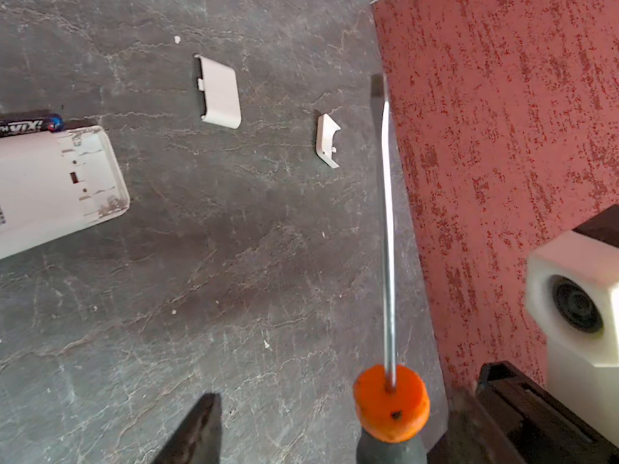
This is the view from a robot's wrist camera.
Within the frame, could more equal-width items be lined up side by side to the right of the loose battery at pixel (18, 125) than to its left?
yes
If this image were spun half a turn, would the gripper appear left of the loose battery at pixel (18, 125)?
yes
